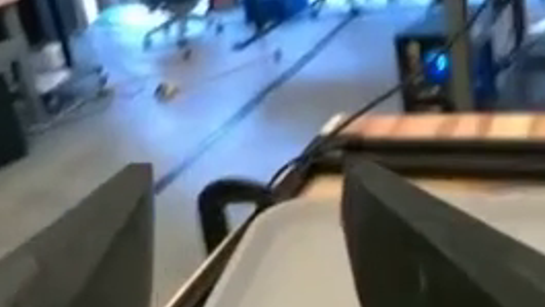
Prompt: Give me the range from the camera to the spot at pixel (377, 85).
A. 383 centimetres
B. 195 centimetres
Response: A. 383 centimetres

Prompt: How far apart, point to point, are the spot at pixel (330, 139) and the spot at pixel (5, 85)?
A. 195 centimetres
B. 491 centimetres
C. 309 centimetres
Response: C. 309 centimetres

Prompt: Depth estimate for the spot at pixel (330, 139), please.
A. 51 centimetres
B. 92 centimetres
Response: B. 92 centimetres

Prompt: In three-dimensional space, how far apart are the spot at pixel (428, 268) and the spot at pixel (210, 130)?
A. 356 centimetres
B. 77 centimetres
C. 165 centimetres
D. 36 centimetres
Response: A. 356 centimetres

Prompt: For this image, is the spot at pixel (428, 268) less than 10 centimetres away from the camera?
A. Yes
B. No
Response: A. Yes

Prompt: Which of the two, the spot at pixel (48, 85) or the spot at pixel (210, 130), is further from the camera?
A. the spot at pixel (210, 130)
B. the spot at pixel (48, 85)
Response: B. the spot at pixel (48, 85)

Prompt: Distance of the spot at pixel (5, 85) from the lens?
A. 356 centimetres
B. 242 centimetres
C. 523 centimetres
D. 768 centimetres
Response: A. 356 centimetres

